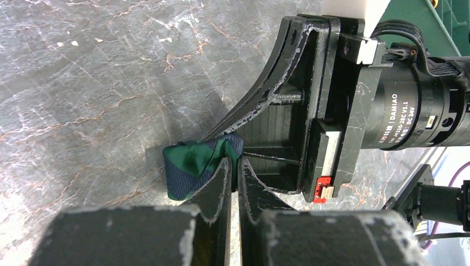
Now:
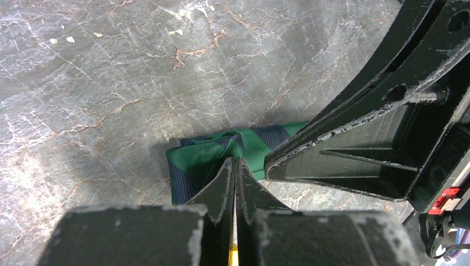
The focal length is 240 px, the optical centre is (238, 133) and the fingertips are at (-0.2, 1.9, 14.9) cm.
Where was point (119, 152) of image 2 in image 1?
[117, 143]
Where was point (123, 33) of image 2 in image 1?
[120, 39]
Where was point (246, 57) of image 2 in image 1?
[228, 62]
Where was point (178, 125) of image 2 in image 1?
[168, 120]
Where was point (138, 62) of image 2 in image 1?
[133, 64]
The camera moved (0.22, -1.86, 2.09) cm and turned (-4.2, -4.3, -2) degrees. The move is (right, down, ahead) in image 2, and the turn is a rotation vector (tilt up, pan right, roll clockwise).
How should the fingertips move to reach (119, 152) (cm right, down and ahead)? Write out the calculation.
In image 1: (117, 143)
Lens distortion: small
Corrected for the turn = (117, 143) rotated by (4.2, 4.3, 2) degrees = (139, 122)
Shift in y = 122 - 152 = -30 px
Pixels from centre = 122 - 133 = -11 px
Depth = (focal length * move down - pixels from centre * move ahead) / shift = (240 * (-1.86) - (-11) * 2.09) / (-30) = (-446.4 - (-22.99)) / (-30) = -423.41 / (-30) = 14.1 cm
Right of the camera = (x - centre x) * depth / focal length = (119 - 238) * 14.1 / 240 = -7.0 cm
Down from the camera = (y - centre y) * depth / focal length = (152 - 133) * 14.1 / 240 = 1.1 cm
From the fingertips = (right, down, depth) - fingertips = (-7.0, 1.1, 14.1) - (-0.2, 1.9, 14.9) = (-6.8, -0.8, -0.8) cm
Between the fingers? no
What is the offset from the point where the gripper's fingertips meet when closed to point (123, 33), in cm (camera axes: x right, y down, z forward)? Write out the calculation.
In image 1: (120, 39)
Lens distortion: small
Corrected for the turn = (120, 39) rotated by (4.2, 4.3, 2) degrees = (142, 18)
Shift in x = 142 - 123 = 19 px
Pixels from centre = 142 - 238 = -96 px
Depth = (focal length * move right - pixels from centre * move ahead) / shift = (240 * 0.22 - (-96) * 2.09) / 19 = (52.8 - (-200.64)) / 19 = 253.44 / 19 = 13.3 cm
Right of the camera = (x - centre x) * depth / focal length = (123 - 238) * 13.3 / 240 = -6.4 cm
Down from the camera = (y - centre y) * depth / focal length = (33 - 133) * 13.3 / 240 = -5.5 cm
From the fingertips = (right, down, depth) - fingertips = (-6.4, -5.5, 13.3) - (-0.2, 1.9, 14.9) = (-6.2, -7.4, -1.6) cm
Between the fingers? no
